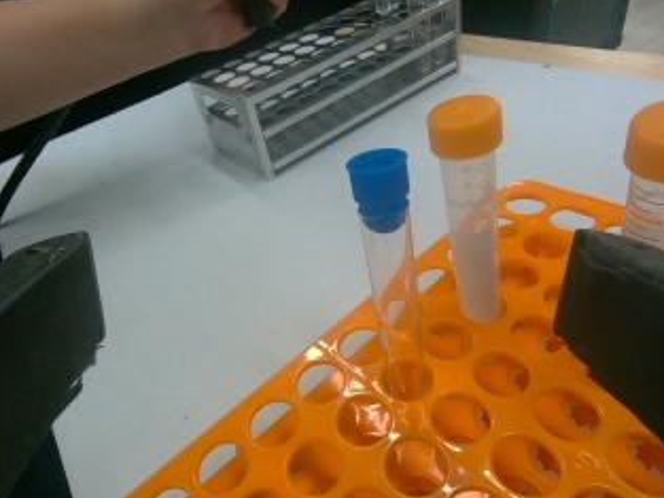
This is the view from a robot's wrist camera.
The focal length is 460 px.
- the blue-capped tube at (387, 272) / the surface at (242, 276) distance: 17.6 cm
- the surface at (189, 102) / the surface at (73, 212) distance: 22.4 cm
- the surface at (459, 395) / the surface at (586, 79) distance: 37.1 cm
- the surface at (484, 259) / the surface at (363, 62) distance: 31.5 cm
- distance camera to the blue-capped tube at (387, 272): 14.1 cm
